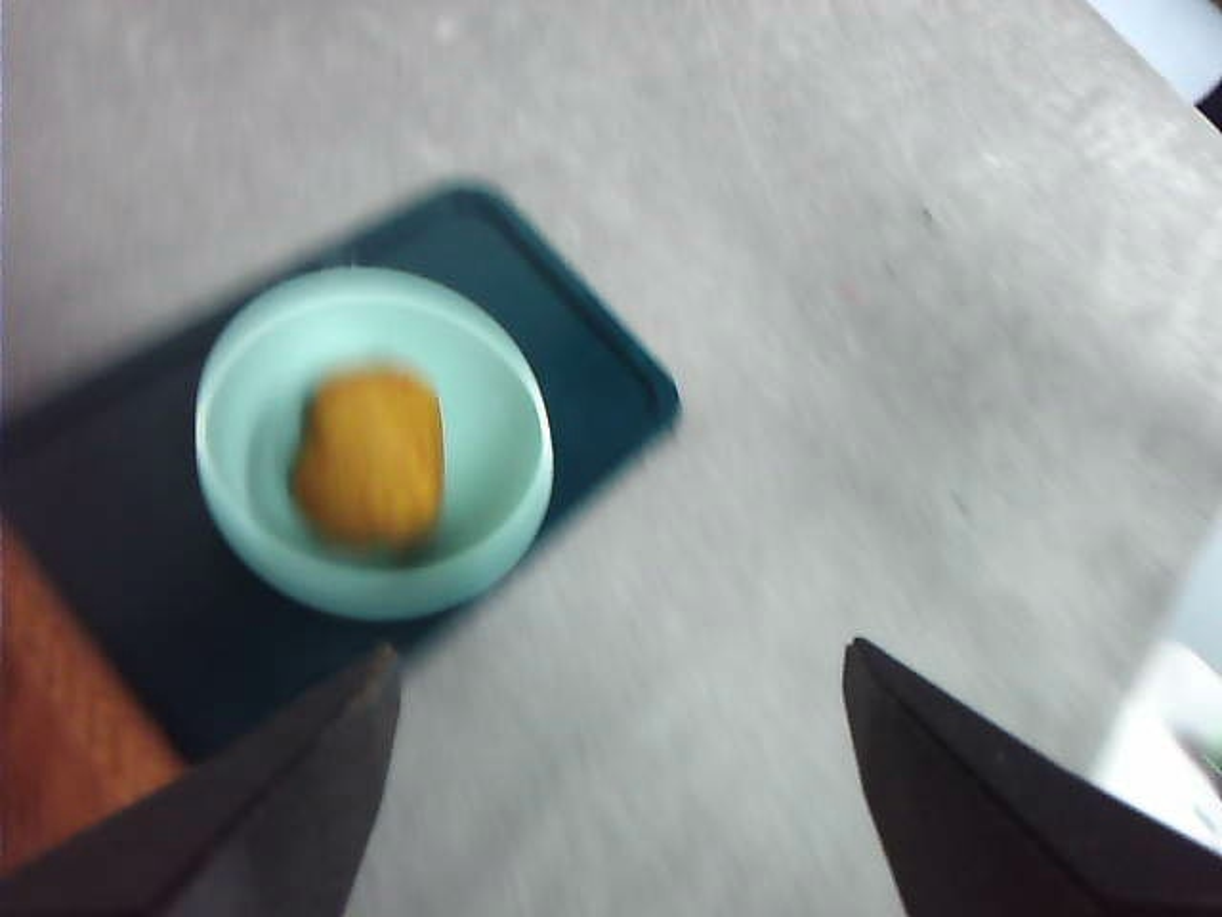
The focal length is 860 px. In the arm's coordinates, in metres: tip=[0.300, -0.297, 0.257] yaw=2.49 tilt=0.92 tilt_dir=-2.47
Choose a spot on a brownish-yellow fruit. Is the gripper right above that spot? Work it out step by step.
Brownish-yellow fruit: pixel (367, 461)
Where the gripper would land: (443, 846)
Error right in the image ≈ -0.046 m
Error up in the image ≈ 0.121 m
Image right, in the arm's axes = (cos(yaw), sin(yaw)) = (cos(2.49), sin(2.49)) = (-0.795, 0.606)
Image up, in the arm's axes = (-sin(yaw), cos(yaw)) = (-0.606, -0.795)
Move = error right * image right + error up * image up = -0.046 * (-0.795, 0.606) + 0.121 * (-0.606, -0.795) = (-0.037, -0.124) m
Goal = tip + move = (0.300, -0.297) + (-0.037, -0.124) = (0.263, -0.421) m
Distance to move = sqrt((-0.037)^2 + (-0.124)^2) = 0.129 m
Lined up (within 0.02 m)? 0.129 >= 0.02, so no
